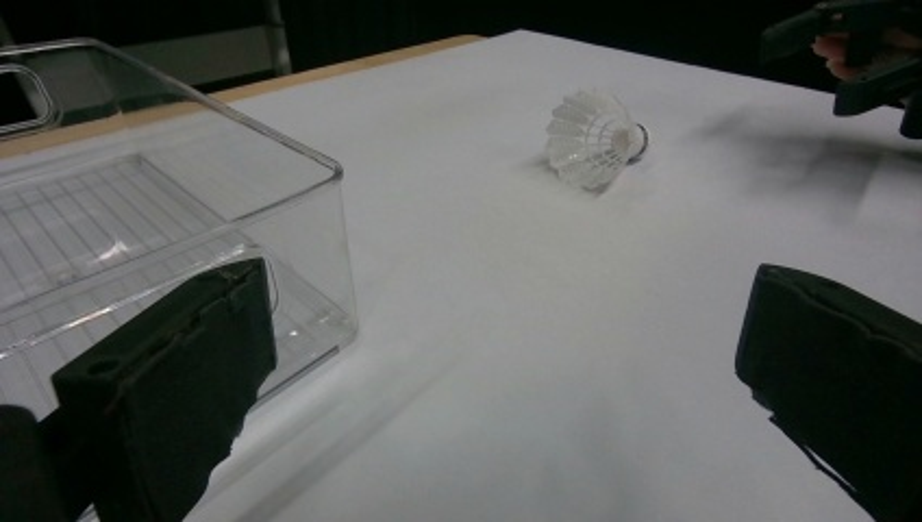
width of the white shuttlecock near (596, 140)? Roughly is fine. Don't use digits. Six centimetres.
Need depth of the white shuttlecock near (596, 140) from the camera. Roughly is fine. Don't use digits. Thirty-two centimetres.
